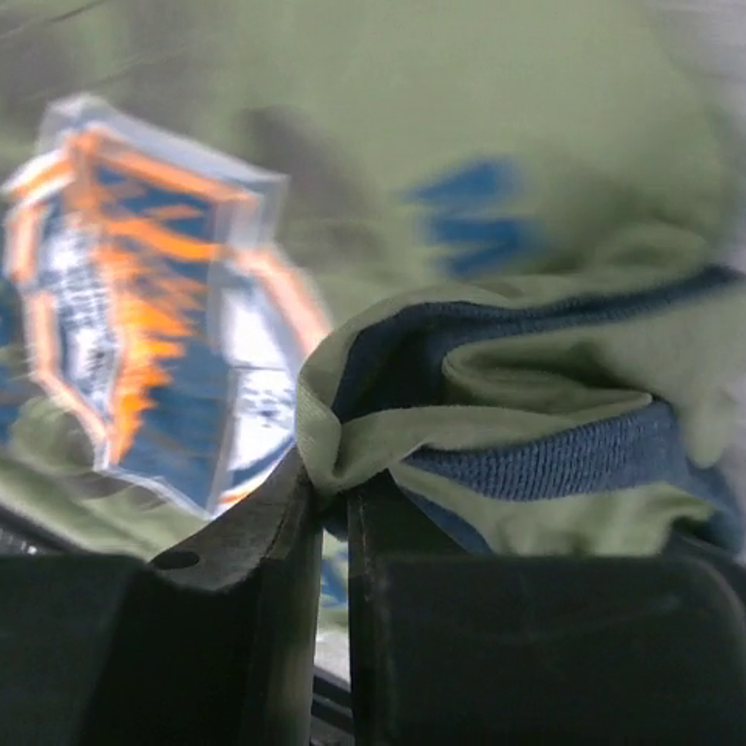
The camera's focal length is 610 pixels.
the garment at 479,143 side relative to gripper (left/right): Right.
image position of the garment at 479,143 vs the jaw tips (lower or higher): Higher.
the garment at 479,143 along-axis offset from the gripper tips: 5.7 centimeters.
